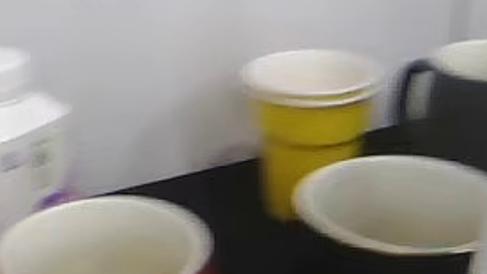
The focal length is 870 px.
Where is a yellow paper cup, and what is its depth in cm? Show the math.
Position in the image: (310, 96)
Endpoints: (262, 139), (371, 121)
Size in the image = √((371 - 262)² + (139 - 121)²) = 110 px
Actual size ≈ 6.0 cm
Depth = focal length · actual size / size in the image = 870 · 6.0 / 110 = 47.5 cm
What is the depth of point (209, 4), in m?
0.52
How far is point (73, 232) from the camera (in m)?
0.34
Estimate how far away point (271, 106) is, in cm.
47.3
